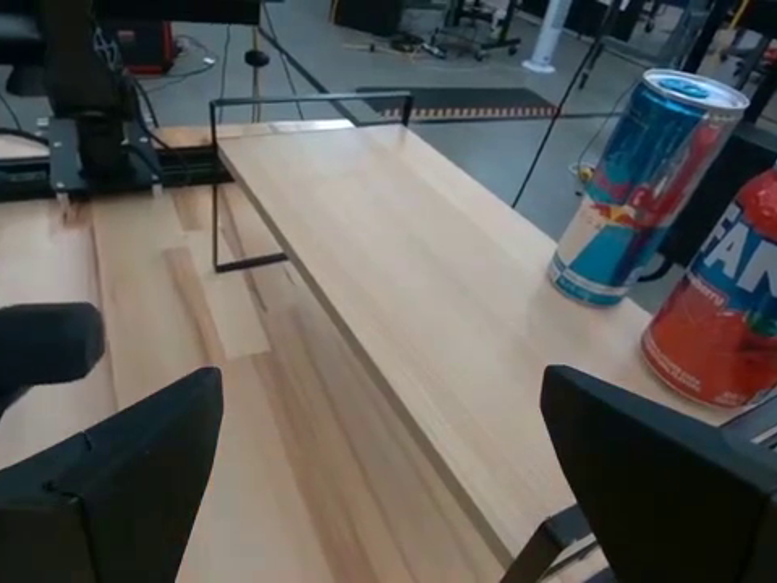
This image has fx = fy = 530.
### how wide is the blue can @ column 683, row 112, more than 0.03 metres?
Yes.

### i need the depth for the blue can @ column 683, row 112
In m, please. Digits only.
0.26

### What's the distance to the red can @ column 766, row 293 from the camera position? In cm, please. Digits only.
24

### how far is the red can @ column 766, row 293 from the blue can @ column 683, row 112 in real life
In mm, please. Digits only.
97

